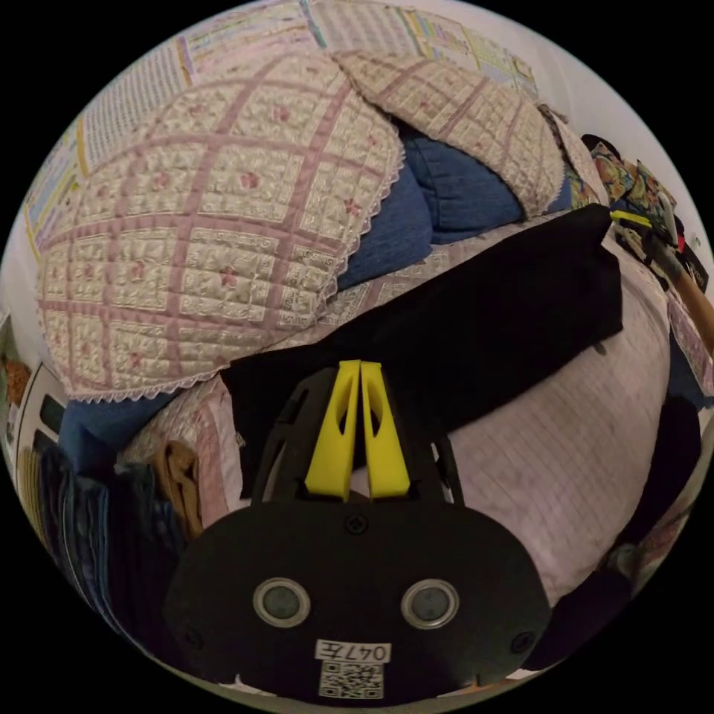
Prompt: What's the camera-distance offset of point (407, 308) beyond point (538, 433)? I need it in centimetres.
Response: With point (538, 433) set to zero depth, point (407, 308) sits at 21.5 cm.

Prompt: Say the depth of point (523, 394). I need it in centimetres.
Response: The distance between the camera and point (523, 394) comes out to 29.8 cm.

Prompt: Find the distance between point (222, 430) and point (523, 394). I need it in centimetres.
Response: The vector from point (222, 430) to point (523, 394) has a length of 59.8 cm.

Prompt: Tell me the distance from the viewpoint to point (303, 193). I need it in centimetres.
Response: The depth of point (303, 193) is 33.7 cm.

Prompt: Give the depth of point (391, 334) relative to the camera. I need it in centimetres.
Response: In this image, the depth of point (391, 334) is roughly 43.1 cm.

